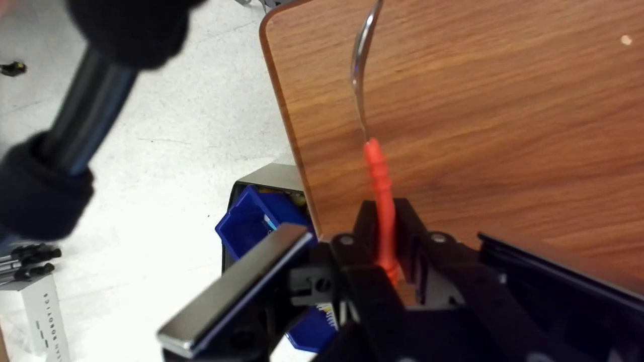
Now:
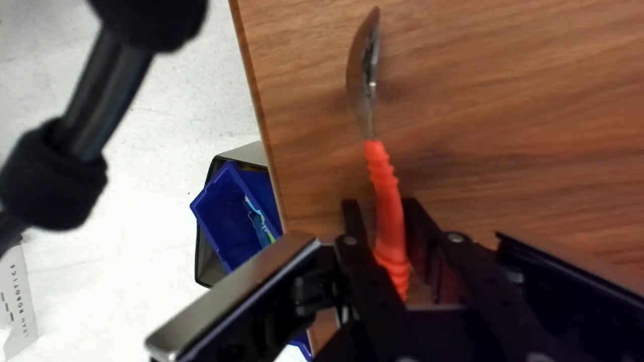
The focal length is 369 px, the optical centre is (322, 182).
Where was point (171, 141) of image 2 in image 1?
[190, 168]
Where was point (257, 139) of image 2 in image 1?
[271, 161]
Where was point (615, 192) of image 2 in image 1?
[569, 208]
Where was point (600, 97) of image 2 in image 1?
[551, 139]
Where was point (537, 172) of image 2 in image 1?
[510, 196]
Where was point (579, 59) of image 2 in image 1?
[532, 113]
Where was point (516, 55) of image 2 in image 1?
[487, 112]
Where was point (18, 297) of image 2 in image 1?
[51, 325]
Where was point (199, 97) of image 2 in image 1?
[214, 125]
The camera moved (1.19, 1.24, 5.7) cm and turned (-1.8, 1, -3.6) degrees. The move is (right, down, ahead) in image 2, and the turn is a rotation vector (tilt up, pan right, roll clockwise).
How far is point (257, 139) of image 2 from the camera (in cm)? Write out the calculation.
Same point in image 1: (271, 161)
Lens distortion: small
Without the rotation = (271, 161) rotated by (1.8, -1, 3.6) degrees = (266, 146)
Disparity in x = 266 − 257 = 9 px, too small to triangulate
Estimated depth ≈ 94.4 cm
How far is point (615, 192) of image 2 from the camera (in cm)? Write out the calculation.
Same point in image 1: (569, 208)
Lens distortion: small
Without the rotation = (569, 208) rotated by (1.8, -1, 3.6) degrees = (558, 211)
Disparity in x = 558 − 615 = -57 px
Pixels from centre = 558 − 322 = 236 px
Depth = (focal length × move right − pixels from centre × move ahead) ÷ disparity = (369 × 1.19 − 236 × 5.7) ÷ (-57) = (439.11 − 1345.2) ÷ (-57) = -906.09 ÷ (-57) = 15.9 cm
